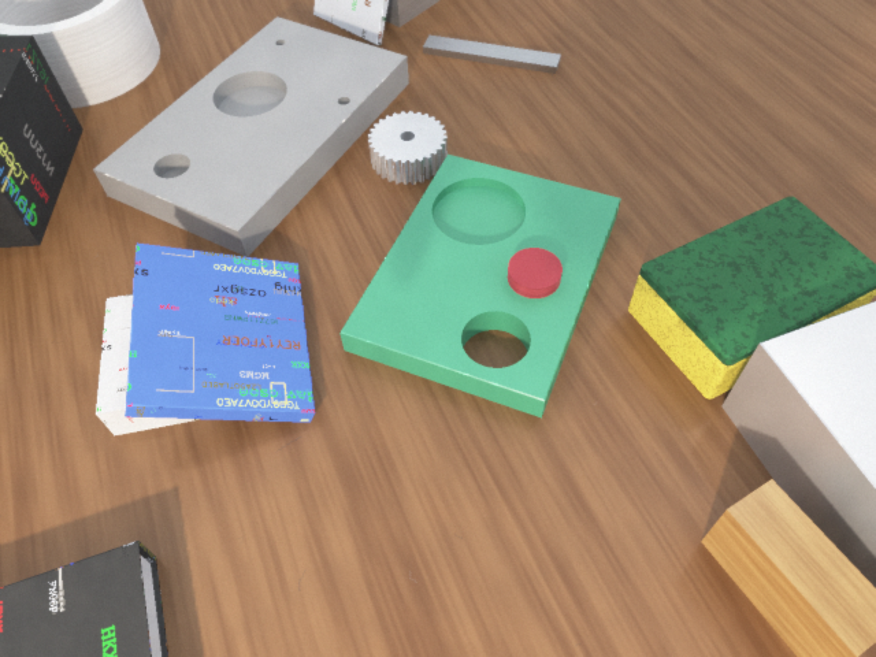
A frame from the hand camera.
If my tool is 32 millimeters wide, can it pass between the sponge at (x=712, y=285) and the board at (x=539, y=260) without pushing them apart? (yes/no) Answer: No.
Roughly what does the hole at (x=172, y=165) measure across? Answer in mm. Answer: 19 millimeters.
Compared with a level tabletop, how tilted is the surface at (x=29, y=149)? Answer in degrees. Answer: 90 deg.
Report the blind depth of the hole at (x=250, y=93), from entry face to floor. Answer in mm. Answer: 10 millimeters.
